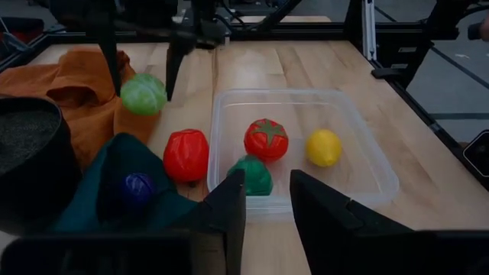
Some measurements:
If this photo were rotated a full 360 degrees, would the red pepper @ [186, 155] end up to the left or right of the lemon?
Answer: left
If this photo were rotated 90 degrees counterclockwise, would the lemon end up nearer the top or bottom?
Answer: top
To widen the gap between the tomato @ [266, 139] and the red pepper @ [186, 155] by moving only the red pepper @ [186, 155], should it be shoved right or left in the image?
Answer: left
